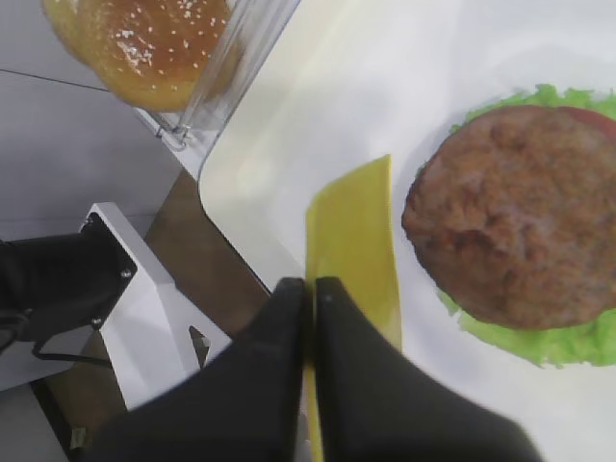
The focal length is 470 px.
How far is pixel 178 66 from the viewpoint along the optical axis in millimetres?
274

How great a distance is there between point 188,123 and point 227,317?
1.318 m

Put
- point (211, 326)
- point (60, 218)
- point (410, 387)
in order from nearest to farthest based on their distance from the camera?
1. point (410, 387)
2. point (211, 326)
3. point (60, 218)

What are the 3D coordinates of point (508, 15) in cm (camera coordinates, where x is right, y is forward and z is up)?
(9.5, 22.7, 9.6)

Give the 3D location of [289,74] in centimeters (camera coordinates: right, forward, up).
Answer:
(-1.3, 28.7, 8.6)

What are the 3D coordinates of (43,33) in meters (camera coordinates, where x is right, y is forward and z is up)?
(-0.525, 0.932, 0.360)

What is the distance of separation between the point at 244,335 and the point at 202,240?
152.0 centimetres

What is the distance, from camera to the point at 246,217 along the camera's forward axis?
1.037ft

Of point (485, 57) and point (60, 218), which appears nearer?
point (485, 57)

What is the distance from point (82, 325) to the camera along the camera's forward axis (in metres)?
0.474

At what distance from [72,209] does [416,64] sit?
1306 millimetres

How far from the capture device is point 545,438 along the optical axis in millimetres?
228

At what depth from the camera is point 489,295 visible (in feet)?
0.648

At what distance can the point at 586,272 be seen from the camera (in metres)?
0.178

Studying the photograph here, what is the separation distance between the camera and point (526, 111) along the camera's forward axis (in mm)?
188

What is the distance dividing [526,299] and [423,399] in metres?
0.144

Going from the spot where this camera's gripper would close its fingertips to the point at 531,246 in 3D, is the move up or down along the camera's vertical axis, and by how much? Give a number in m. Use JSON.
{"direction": "up", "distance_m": 0.021}

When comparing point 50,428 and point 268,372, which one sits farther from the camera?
point 50,428

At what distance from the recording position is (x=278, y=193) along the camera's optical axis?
1.000 feet

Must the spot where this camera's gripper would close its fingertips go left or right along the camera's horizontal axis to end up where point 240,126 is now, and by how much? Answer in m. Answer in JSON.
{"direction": "left", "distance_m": 0.044}

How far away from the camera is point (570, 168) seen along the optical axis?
7.03 inches

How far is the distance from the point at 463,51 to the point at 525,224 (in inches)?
3.93

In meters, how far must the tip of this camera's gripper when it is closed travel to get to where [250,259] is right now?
0.178

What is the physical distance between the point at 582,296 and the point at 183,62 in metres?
0.234

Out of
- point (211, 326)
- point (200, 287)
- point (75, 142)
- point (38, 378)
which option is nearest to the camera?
point (211, 326)

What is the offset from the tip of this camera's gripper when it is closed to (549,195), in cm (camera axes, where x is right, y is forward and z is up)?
(9.3, 6.4, 4.1)

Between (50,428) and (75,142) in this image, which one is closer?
(75,142)
